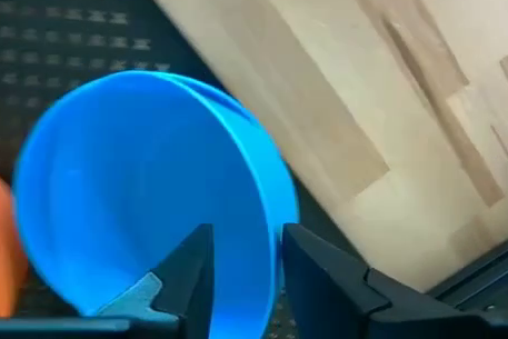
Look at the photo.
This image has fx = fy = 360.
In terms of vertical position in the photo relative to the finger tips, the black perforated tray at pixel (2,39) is further up.
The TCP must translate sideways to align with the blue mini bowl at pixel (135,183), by 47 millimetres to the left.
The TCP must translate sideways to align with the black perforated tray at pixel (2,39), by 123 millimetres to the left.
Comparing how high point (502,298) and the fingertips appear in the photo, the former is lower.
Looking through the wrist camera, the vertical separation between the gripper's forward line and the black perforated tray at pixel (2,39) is 59 millimetres up.
